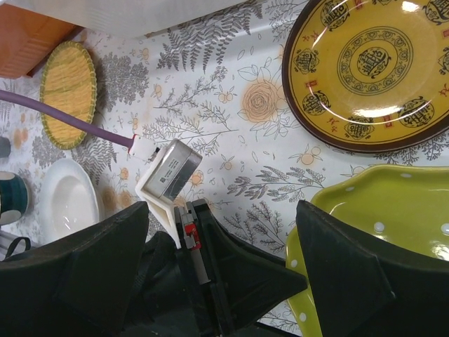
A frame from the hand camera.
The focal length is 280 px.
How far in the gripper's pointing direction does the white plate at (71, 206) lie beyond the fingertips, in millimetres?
175 mm
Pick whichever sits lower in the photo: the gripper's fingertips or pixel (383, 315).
pixel (383, 315)
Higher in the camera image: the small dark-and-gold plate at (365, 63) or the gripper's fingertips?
the small dark-and-gold plate at (365, 63)
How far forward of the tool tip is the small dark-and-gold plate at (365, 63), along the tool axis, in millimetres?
133 mm
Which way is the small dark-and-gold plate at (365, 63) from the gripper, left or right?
right
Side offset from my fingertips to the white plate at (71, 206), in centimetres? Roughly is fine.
27 cm left
